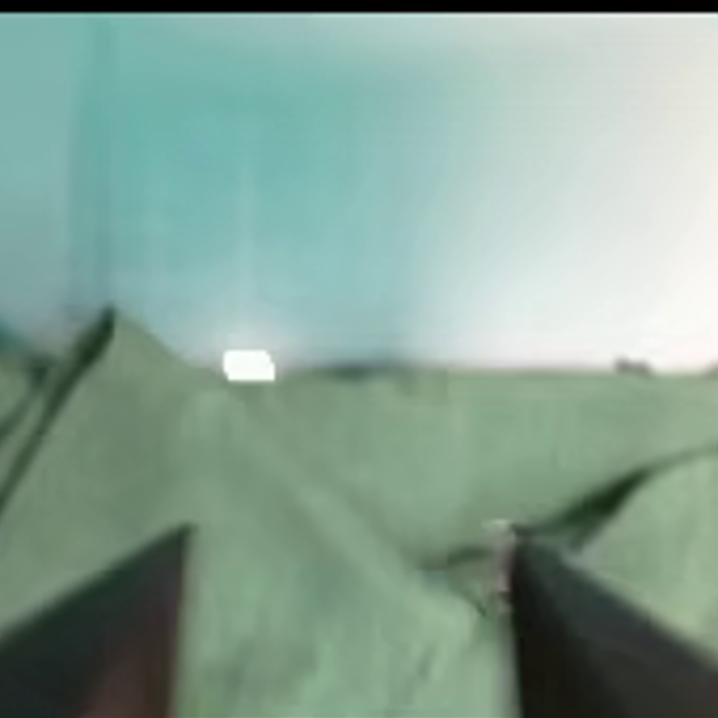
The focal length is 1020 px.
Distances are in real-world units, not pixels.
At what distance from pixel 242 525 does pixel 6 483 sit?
0.275 ft

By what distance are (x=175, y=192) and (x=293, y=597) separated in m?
0.141

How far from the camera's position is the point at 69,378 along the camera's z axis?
28.8 centimetres

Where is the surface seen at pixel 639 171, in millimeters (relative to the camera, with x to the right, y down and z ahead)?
(146, -98, 533)

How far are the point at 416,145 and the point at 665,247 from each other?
21.0 centimetres

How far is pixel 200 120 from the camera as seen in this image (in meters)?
0.325

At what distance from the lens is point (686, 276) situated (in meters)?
0.574

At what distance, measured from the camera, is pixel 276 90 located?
13.76 inches

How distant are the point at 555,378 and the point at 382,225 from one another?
13.1 cm

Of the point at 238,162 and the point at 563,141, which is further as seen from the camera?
the point at 563,141

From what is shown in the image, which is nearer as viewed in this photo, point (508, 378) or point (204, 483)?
point (204, 483)

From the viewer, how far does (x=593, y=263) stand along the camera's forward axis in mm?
500

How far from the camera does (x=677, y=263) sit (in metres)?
0.566

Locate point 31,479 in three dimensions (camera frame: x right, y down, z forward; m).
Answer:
(-0.090, 0.033, 0.276)

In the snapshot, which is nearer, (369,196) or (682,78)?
(369,196)

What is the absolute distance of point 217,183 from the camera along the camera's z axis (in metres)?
0.329

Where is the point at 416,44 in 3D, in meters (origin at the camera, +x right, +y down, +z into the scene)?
(0.022, -0.124, 0.404)

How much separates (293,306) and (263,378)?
0.028 metres

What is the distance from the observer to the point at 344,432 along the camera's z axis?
0.369 meters

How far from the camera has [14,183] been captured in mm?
278

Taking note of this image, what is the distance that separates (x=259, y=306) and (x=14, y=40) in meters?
0.112
